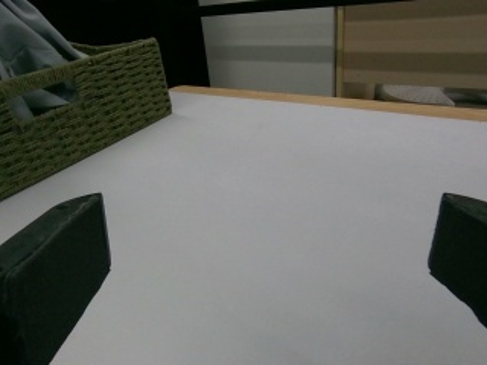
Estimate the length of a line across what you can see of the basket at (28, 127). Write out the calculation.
Real size ≈ 11.5 cm
Opposite edges: (6, 81), (52, 174)
Size in the image = √((52 − 6)² + (174 − 81)²) = 104 px
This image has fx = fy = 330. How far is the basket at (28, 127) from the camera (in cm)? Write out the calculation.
Depth = focal length × real size / size in the image = 330 × 11.5 / 104 = 36.5 cm
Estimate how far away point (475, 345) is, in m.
0.172
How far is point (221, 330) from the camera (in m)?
0.199
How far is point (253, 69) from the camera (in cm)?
174.6
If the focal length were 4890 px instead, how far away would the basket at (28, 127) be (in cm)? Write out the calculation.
Depth = focal length × real size / size in the image = 4890 × 11.5 / 104 = 540.7 cm
